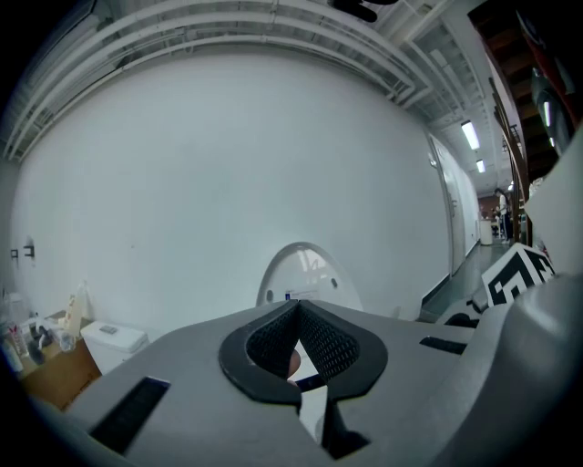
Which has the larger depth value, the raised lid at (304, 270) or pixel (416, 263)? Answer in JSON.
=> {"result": "pixel (416, 263)"}
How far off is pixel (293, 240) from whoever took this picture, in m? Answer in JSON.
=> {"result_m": 0.591}
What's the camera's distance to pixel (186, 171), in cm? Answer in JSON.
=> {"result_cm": 48.8}
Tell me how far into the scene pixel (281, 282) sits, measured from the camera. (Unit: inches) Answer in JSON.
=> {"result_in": 19.9}
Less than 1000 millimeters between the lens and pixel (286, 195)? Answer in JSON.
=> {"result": true}
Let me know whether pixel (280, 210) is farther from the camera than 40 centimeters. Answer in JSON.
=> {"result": true}
